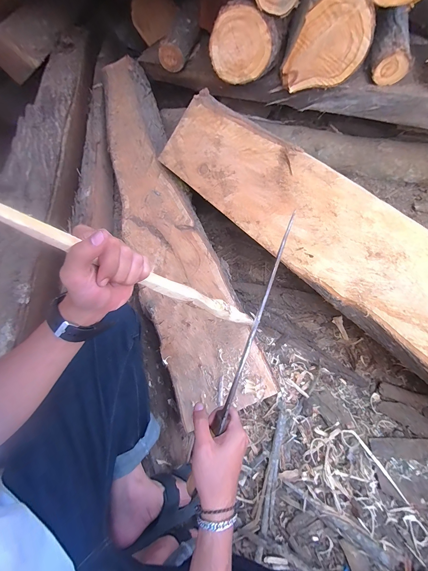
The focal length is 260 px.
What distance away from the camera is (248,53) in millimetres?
872

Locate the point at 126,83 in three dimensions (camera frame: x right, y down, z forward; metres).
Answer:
(-0.416, -0.956, 1.248)

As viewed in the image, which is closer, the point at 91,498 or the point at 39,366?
the point at 39,366

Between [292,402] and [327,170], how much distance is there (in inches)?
27.54

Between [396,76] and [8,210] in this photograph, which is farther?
[396,76]

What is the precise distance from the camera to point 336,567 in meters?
0.66

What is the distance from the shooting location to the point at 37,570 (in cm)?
29.5

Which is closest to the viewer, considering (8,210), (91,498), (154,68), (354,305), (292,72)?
(8,210)

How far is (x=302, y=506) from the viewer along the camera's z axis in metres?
0.72

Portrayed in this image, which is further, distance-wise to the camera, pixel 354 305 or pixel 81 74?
pixel 81 74

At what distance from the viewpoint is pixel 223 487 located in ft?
1.06

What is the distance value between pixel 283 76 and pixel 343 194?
56.2cm

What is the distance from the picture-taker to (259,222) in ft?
2.64

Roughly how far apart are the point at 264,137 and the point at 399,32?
522mm

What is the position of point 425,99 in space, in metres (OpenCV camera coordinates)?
(0.645, -0.567, 0.802)

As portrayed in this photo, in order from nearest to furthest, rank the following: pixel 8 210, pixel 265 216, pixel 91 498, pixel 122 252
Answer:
pixel 8 210 → pixel 122 252 → pixel 91 498 → pixel 265 216

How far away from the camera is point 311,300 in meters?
0.97

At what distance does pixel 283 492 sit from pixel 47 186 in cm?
125.1

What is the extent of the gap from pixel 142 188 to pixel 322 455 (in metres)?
1.07

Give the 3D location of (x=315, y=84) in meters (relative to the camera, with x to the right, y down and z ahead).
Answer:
(0.359, -0.708, 0.929)

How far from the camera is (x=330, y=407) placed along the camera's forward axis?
0.81 meters

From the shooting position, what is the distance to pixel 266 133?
80.4 centimetres

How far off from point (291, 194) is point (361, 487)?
839 mm
